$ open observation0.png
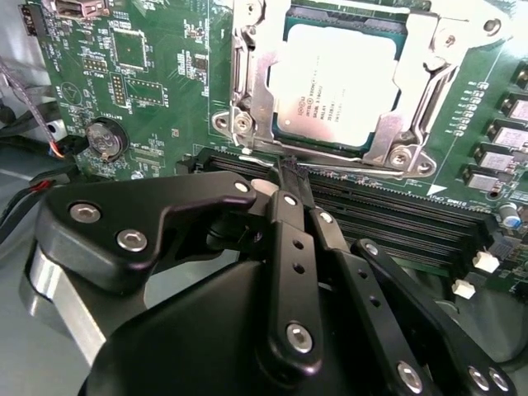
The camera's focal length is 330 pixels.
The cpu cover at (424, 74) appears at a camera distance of 116 millimeters.
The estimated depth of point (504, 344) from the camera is 153 millimeters.
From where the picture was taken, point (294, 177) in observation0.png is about 142 millimeters away.
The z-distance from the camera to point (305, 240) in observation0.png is 101 millimeters.
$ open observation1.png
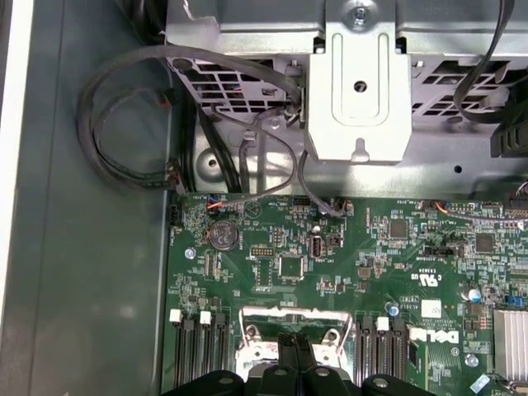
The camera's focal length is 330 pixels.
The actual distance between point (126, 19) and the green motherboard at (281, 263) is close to 172 millimeters.
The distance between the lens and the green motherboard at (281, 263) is 229 millimeters.
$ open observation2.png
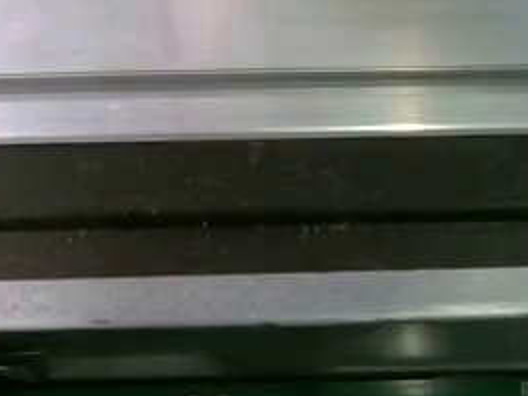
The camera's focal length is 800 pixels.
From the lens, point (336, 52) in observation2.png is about 286 millimeters away.
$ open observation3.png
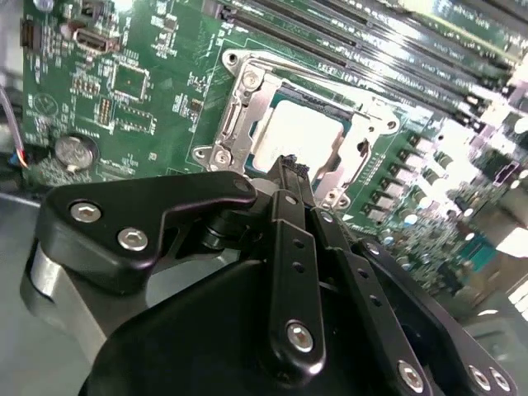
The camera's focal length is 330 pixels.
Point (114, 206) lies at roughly 79 millimeters from the camera.
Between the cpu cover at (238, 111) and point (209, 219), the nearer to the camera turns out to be point (209, 219).
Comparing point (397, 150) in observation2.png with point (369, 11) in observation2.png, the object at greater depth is point (369, 11) in observation2.png.
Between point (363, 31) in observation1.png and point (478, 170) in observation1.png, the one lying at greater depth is point (478, 170) in observation1.png.
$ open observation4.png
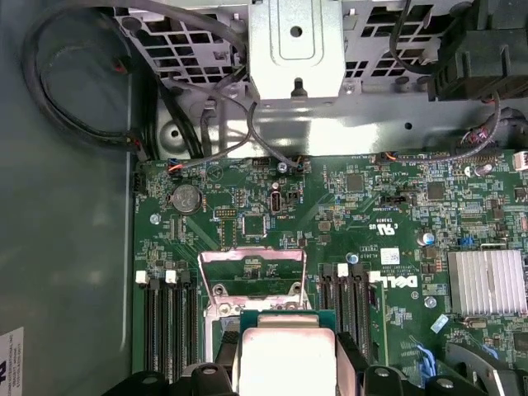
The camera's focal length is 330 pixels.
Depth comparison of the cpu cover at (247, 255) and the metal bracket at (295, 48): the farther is the cpu cover.
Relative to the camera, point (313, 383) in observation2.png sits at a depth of 223 millimeters.
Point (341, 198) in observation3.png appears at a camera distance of 207 millimeters.
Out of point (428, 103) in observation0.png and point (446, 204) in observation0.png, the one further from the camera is point (446, 204) in observation0.png.
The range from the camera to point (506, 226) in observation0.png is 141 millimeters.
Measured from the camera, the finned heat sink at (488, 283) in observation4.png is 219 millimeters away.
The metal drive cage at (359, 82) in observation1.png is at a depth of 154 millimeters.
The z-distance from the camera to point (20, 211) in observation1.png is 107 millimeters.
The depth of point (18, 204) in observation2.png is 75 millimeters.
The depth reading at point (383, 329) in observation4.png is 225 millimeters.
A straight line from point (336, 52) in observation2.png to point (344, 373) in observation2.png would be 117 millimeters long.
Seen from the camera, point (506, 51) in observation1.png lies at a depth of 154 millimeters.
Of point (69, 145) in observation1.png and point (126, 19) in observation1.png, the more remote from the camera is point (126, 19) in observation1.png.
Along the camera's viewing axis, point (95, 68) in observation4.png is 197 millimeters out.
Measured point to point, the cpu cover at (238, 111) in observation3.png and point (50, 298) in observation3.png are 123 millimeters apart.
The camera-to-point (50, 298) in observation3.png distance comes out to 77 millimeters.
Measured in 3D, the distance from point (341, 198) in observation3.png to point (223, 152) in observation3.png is 80 millimeters.
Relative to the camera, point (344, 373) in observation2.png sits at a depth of 221 millimeters.
